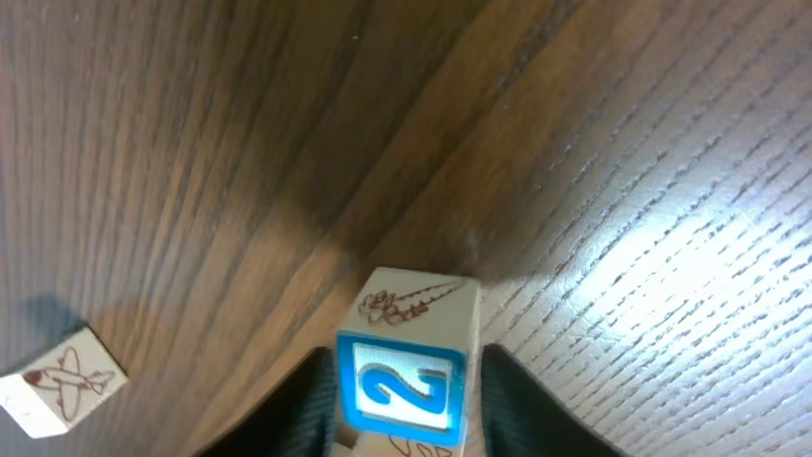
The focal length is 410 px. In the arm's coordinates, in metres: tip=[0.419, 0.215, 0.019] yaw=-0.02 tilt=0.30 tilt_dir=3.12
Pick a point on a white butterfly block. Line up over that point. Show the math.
White butterfly block: pixel (60, 386)
Going straight down, the gripper lands at: (401, 378)
Gap right in the picture: about -0.142 m
Gap up in the picture: about -0.053 m
Picture right, in the arm's axes = (cos(yaw), sin(yaw)) = (cos(-0.02), sin(-0.02)) = (1.000, -0.020)
Picture up, in the arm's axes = (-sin(yaw), cos(yaw)) = (0.020, 1.000)
Move = gap right * picture right + gap up * picture up = -0.142 * (1.000, -0.020) + (-0.053) * (0.020, 1.000) = (-0.143, -0.050) m
Goal = tip + move = (0.419, 0.215) + (-0.143, -0.050) = (0.276, 0.165) m
Length of the move = sqrt((-0.143)^2 + (-0.050)^2) = 0.151 m
Lined up before the move (within 0.02 m)? 0.151 >= 0.02, so no
